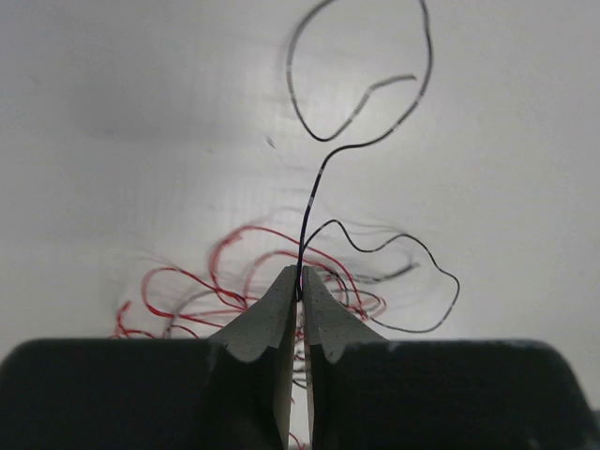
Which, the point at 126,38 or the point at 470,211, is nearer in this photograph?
the point at 126,38

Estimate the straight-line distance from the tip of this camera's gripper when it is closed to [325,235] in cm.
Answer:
9.3

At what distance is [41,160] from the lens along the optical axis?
0.181 m

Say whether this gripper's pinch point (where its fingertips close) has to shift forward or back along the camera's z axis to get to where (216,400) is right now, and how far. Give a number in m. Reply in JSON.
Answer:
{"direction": "back", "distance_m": 0.107}

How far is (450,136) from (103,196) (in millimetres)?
206

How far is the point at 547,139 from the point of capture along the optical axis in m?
0.247

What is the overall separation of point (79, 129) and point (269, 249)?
0.122 metres

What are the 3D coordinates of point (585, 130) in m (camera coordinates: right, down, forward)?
(0.196, -0.069, 0.251)

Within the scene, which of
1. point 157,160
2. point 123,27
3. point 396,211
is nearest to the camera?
point 123,27

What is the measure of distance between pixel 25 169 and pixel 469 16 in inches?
9.61

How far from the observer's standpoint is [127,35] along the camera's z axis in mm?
165

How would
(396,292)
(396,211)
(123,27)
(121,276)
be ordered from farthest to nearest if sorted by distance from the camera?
(396,292) > (396,211) > (121,276) > (123,27)

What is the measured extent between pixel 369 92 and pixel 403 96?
0.070ft

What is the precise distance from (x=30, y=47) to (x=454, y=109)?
0.219 meters

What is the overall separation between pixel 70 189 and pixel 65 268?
1.93 inches

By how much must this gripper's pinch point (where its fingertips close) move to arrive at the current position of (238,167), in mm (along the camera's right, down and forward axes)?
(-34, -53, 56)

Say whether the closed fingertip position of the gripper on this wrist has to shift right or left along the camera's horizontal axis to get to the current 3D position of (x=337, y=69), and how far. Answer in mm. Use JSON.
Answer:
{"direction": "right", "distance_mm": 20}

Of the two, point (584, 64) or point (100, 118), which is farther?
point (584, 64)

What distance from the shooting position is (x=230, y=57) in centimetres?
18.0

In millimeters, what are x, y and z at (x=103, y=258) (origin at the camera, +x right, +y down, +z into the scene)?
(-115, 16, 211)

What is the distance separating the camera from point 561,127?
0.804 ft

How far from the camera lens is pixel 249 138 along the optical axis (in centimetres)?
20.0

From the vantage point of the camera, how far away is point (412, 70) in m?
0.204

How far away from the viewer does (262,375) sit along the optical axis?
2.50 inches

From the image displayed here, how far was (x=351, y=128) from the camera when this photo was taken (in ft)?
0.693

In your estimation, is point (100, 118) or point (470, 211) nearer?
point (100, 118)

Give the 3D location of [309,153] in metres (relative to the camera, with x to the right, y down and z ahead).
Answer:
(0.005, -0.045, 0.212)
